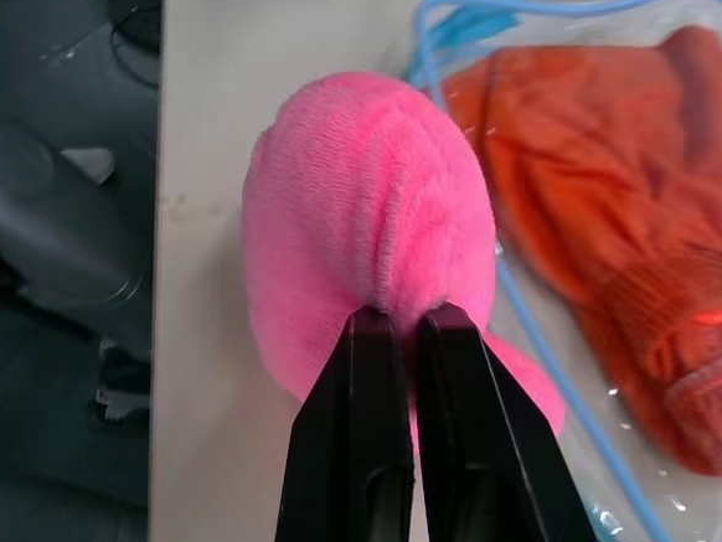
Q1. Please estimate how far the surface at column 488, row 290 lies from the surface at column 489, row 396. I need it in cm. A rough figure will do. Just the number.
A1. 4

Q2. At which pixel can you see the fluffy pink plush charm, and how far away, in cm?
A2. column 367, row 220, 9 centimeters

